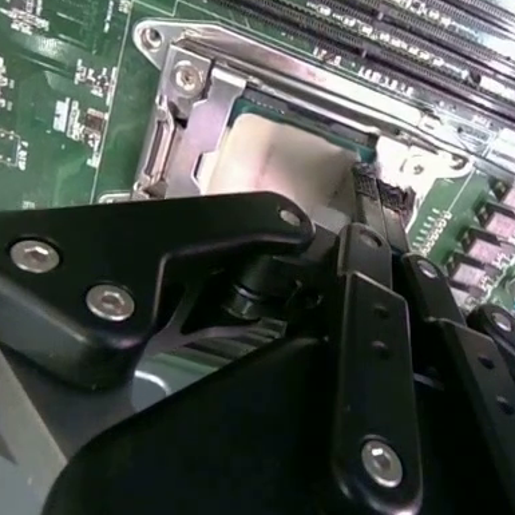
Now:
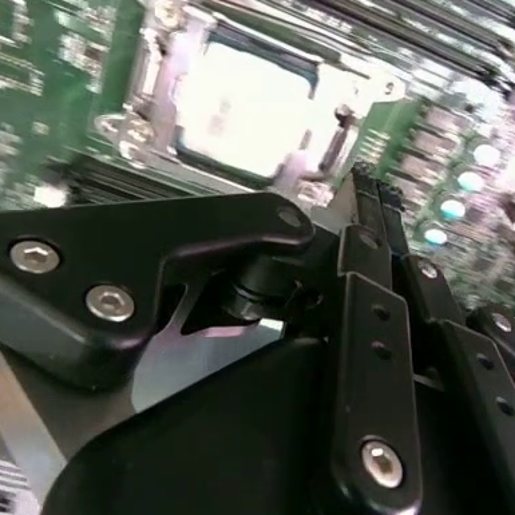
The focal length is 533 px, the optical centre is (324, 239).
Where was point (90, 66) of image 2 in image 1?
[88, 137]
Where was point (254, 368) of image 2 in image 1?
on the gripper
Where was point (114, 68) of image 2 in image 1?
[119, 140]
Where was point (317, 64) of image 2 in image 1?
[373, 137]
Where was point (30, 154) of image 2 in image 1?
hidden
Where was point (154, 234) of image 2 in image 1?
on the gripper
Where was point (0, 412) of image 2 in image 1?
on the gripper
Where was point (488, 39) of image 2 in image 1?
out of view
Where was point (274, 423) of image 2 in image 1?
on the gripper
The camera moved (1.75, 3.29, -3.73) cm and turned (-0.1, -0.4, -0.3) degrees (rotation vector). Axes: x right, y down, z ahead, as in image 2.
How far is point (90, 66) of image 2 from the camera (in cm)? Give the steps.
Same point in image 1: (88, 137)
Lens distortion: small
Corrected for the turn = (88, 137) rotated by (0.1, 0.4, 0.3) degrees = (93, 135)
Parallax in y = 135 - 66 = 69 px
Pixels from centre = 135 - 239 = -104 px
Depth = (focal length × move down - pixels from centre × move ahead) / parallax = (533 × 3.29 - (-104) × (-3.73)) / 69 = (1753.57 - 387.92) / 69 = 1365.65 / 69 = 19.8 cm
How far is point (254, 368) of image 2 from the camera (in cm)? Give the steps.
Same point in image 1: it moves with the camera, so can't triangulate
Depth ≈ 7.8 cm
